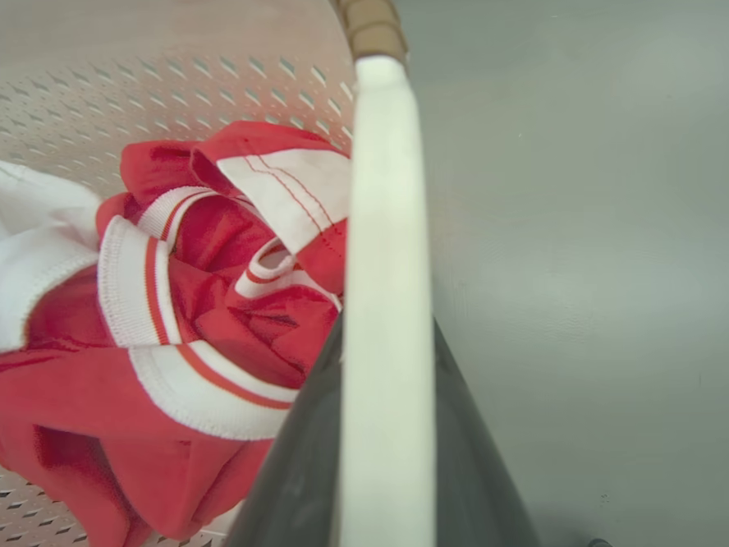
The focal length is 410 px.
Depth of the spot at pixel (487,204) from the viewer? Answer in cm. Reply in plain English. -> The distance between the camera and the spot at pixel (487,204) comes out to 37.7 centimeters.
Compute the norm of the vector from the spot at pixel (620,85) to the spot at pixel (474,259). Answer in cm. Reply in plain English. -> The distance of the spot at pixel (620,85) from the spot at pixel (474,259) is about 20.4 centimeters.
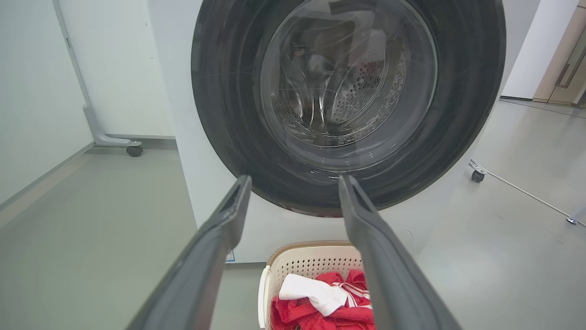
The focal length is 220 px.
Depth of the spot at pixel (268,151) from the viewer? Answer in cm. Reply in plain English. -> The distance between the camera and the spot at pixel (268,151) comes out to 42.5 centimeters.
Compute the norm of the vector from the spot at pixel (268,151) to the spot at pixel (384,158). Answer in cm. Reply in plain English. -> The distance of the spot at pixel (268,151) from the spot at pixel (384,158) is about 24.0 centimeters.
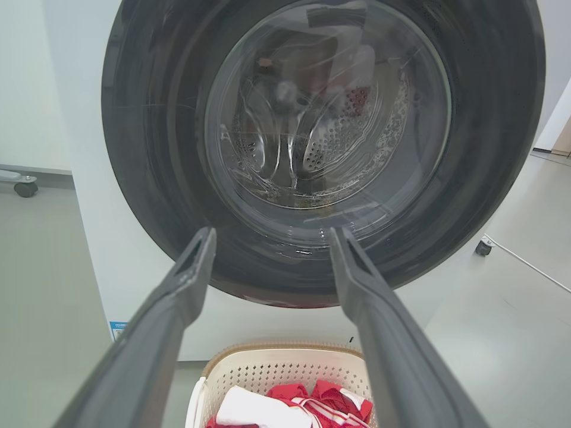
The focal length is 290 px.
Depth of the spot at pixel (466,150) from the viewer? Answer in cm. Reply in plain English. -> The distance between the camera and the spot at pixel (466,150) comes out to 37.7 centimeters.
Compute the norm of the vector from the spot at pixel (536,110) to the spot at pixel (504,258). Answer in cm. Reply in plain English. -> The distance of the spot at pixel (536,110) from the spot at pixel (504,258) is about 112.8 centimeters.
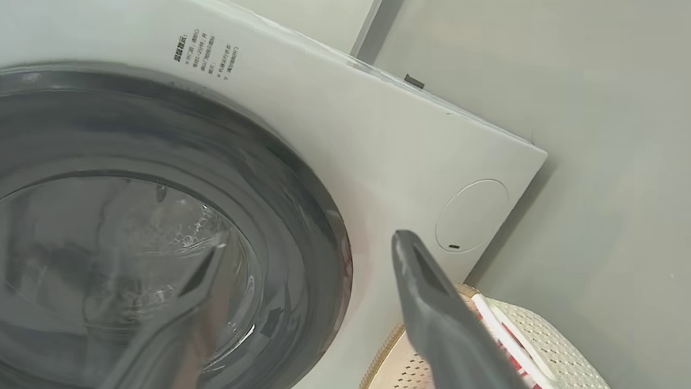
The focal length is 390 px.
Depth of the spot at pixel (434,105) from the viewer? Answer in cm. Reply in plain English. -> The distance between the camera and the spot at pixel (434,105) comes out to 43.8 centimeters.
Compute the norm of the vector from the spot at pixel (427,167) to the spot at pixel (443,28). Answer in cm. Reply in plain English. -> The distance of the spot at pixel (427,167) from the spot at pixel (443,28) is about 56.1 centimeters.
